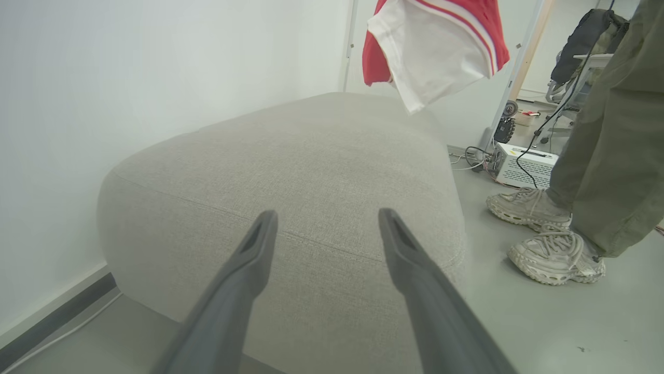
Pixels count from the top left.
**Which is more close to camera, the spot at [457, 115] or the spot at [369, 240]?
[A] the spot at [457, 115]
[B] the spot at [369, 240]**
B

**depth check: the spot at [569, 216] vs the spot at [297, 50], which is farther
[A] the spot at [297, 50]
[B] the spot at [569, 216]**
A

**Guess how far the spot at [86, 331] is from the lens.
[A] 10.4 inches
[B] 18.9 inches
[C] 5.7 inches**
B

**Checking: how far is the spot at [86, 331] from the spot at [369, 240]?
[A] 2.7 inches
[B] 5.6 inches
[C] 11.6 inches
[D] 24.2 inches**
D

**Camera distance of the spot at [104, 302]?
[A] 10.9 inches
[B] 21.2 inches**
B

**What's the range from the camera to the spot at [320, 76]?
[A] 54.4 inches
[B] 24.6 inches
[C] 36.6 inches**
A

**The spot at [104, 302] is how far from the spot at [569, 216]?
[A] 24.7 inches
[B] 53.6 inches**
B

